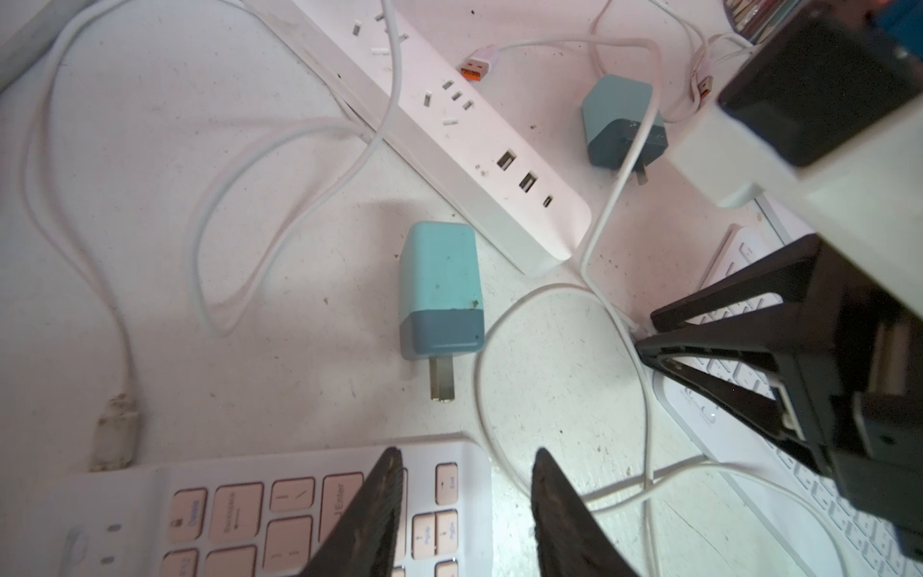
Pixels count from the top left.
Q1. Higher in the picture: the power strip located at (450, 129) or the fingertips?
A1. In the picture, the power strip located at (450, 129) appears higher than the fingertips.

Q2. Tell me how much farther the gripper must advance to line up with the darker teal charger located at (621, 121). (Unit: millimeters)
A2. The darker teal charger located at (621, 121): 143 millimeters.

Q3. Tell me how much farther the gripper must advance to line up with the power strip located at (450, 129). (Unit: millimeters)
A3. The power strip located at (450, 129): 98 millimeters.

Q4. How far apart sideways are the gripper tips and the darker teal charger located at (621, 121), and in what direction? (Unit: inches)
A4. Probably 3.6 inches right.

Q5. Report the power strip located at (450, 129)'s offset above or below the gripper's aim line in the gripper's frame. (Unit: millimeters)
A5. Move the gripper 81 millimeters up.

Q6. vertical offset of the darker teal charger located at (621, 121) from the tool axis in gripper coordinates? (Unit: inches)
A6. You'd move 3.2 inches up.

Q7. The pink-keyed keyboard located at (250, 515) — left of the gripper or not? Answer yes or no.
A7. Yes

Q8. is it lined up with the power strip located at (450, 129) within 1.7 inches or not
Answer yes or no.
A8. No

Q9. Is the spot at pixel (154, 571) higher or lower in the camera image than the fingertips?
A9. In the camera image, the spot at pixel (154, 571) appears lower than the fingertips.

